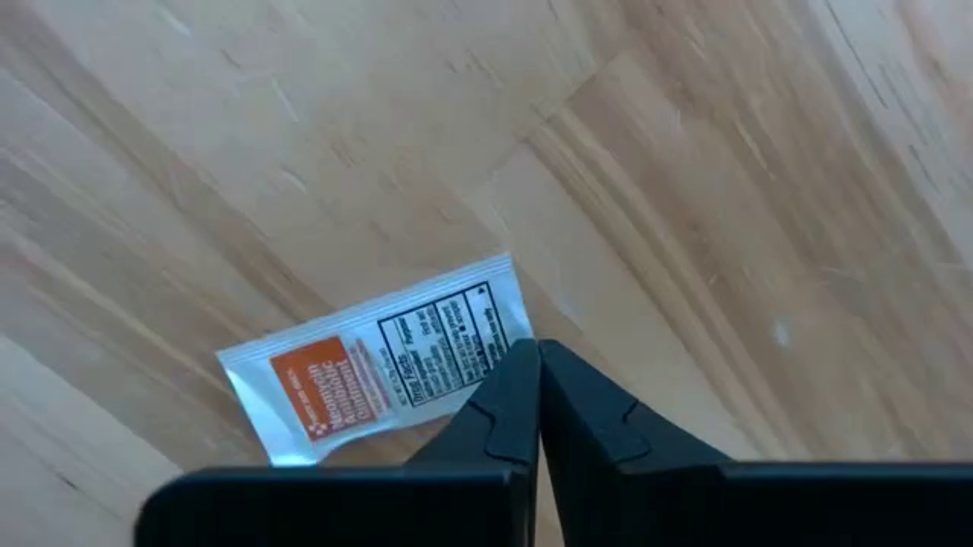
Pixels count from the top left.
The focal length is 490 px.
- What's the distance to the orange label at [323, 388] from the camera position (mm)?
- Approximately 103 mm
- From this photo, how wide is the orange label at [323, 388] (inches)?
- Approximately 0.6 in
